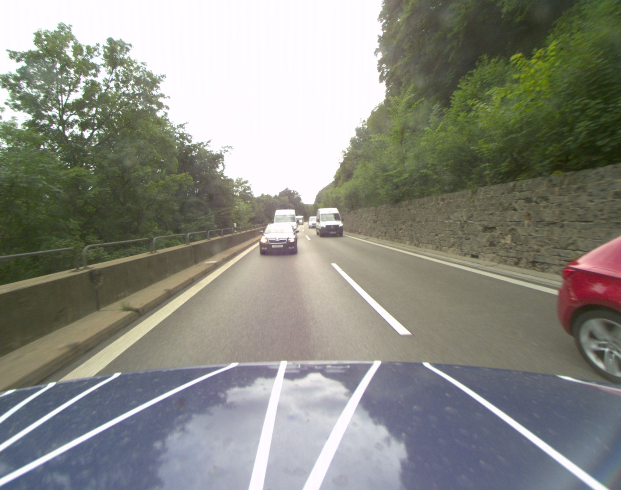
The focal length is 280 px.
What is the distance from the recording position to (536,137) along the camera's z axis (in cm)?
833

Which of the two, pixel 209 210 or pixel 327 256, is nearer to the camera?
pixel 327 256

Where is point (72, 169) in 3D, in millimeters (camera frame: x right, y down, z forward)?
(-11686, -3691, 12247)

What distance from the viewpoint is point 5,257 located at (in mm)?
9563

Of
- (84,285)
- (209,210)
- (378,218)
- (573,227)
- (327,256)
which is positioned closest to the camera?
(84,285)

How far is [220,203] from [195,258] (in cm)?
2974

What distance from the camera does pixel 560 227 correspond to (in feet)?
23.1

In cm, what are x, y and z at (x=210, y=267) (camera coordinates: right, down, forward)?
(-352, 76, 945)

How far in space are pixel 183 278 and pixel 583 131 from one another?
33.1 feet

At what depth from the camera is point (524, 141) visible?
28.8 ft

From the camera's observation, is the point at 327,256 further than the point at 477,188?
Yes

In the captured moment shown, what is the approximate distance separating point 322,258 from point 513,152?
731cm

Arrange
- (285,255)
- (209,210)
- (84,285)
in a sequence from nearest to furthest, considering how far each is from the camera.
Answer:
(84,285) < (285,255) < (209,210)

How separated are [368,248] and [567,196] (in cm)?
918

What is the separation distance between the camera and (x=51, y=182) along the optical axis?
8.68 m

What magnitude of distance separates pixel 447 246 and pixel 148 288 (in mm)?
10384

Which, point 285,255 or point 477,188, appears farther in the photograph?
point 285,255

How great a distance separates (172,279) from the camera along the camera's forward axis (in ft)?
24.3

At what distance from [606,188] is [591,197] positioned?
0.30 m

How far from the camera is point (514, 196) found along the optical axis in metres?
8.51

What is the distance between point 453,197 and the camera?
1161 cm

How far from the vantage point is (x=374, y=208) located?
22.5m

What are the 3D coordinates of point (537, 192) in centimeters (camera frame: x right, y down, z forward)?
(588, -141, 780)
